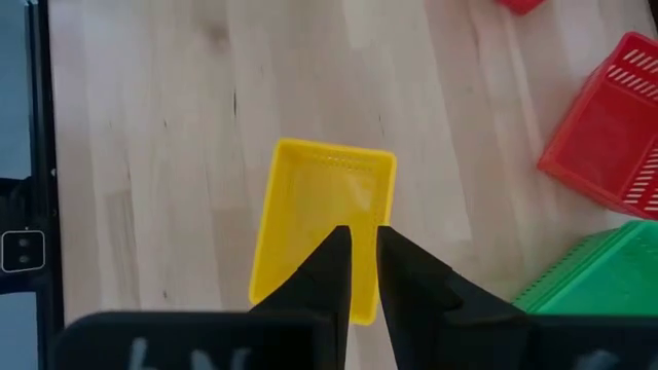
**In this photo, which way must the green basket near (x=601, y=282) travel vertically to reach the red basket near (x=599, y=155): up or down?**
up

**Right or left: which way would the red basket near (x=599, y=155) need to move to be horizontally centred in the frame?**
left

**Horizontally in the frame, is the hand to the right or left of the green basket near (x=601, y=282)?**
left

